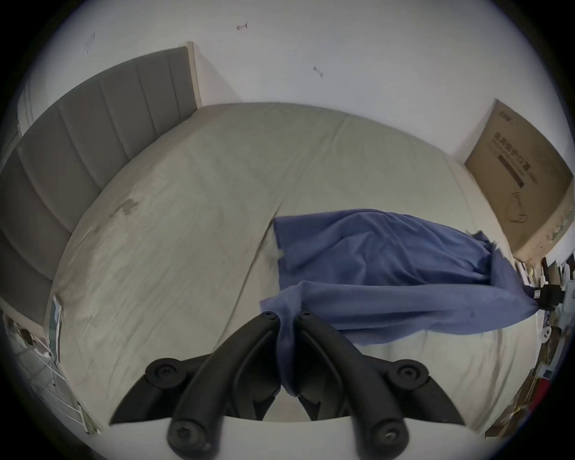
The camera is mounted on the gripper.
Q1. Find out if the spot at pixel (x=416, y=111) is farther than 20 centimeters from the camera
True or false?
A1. true

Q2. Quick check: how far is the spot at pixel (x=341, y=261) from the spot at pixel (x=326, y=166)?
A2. roughly 21.8 centimeters

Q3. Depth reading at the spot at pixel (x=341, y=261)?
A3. roughly 19.8 centimeters

